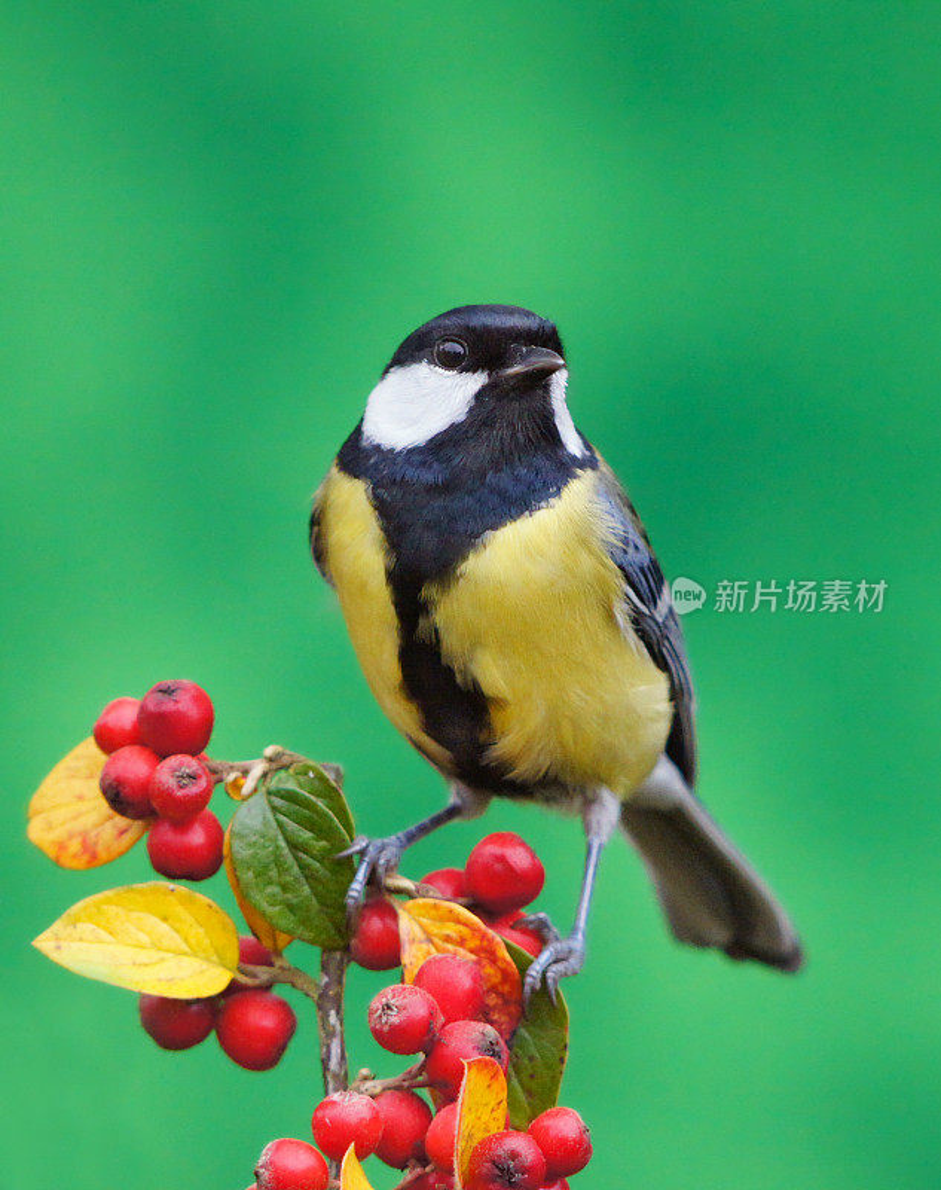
### What's the length of the vector from the surface at 281,879 to the great tit at 525,626, in m? Digits only.
0.074

### Depth to the great tit, please. Give it in m. Digits only.
0.312

### The surface at 281,879 — depth, in m? Digits only.
0.254

### How far is it from the surface at 321,789 over to the surface at 177,698, in m? Digits only.
0.022

